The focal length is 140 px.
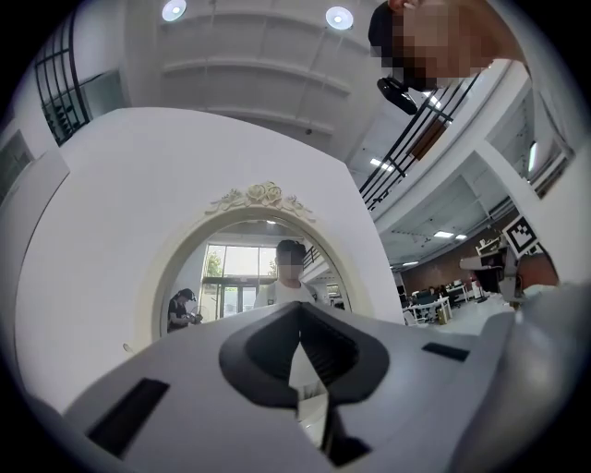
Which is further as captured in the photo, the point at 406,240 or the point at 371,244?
the point at 406,240

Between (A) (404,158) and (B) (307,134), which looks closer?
(A) (404,158)

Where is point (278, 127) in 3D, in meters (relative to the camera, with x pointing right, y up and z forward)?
(-0.559, 3.209, 3.515)

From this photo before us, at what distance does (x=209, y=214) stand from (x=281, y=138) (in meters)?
0.683

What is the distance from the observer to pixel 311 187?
539 millimetres

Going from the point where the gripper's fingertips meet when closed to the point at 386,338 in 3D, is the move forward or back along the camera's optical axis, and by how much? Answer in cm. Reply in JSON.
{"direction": "back", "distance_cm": 5.6}

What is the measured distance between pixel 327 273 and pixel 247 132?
82.5cm

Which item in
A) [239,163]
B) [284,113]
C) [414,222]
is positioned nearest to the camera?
[239,163]

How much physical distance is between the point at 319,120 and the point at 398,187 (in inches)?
128.77

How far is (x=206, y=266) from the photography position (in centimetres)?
30.1

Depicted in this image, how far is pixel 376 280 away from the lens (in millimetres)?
417

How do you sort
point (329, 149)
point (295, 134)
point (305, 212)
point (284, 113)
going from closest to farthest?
point (305, 212) < point (284, 113) < point (295, 134) < point (329, 149)

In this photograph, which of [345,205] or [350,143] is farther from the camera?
[350,143]

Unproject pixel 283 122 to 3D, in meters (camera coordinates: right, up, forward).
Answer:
(-0.386, 3.300, 3.384)

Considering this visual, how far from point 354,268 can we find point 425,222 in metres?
3.766

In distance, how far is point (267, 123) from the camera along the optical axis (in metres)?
3.351

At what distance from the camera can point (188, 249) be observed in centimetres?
28.7

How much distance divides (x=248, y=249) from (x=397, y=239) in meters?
3.854

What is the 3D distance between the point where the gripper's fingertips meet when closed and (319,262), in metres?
0.280

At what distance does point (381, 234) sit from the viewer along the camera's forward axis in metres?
2.612

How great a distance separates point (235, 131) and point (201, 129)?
7.76 inches

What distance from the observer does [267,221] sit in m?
0.398

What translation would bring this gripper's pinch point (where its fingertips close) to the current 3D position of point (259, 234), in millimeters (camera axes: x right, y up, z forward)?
(-115, 58, 273)

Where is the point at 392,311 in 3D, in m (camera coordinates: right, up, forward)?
(0.321, -0.256, 0.380)

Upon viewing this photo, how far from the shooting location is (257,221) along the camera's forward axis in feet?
1.283

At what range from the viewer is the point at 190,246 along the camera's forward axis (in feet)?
0.948

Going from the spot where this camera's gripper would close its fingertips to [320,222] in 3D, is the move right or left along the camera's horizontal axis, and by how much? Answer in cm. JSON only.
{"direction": "right", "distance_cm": 6.2}
